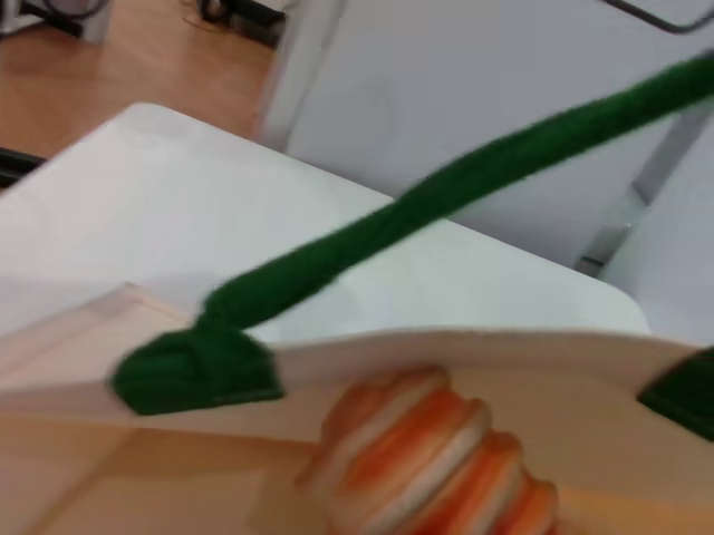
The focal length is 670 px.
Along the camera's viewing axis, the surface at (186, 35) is 349.1 centimetres out.
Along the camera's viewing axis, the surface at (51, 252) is 43.3 centimetres out.
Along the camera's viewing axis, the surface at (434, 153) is 74.2 centimetres out.
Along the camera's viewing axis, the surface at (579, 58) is 69.1 centimetres out.
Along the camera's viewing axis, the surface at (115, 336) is 38.6 centimetres out.
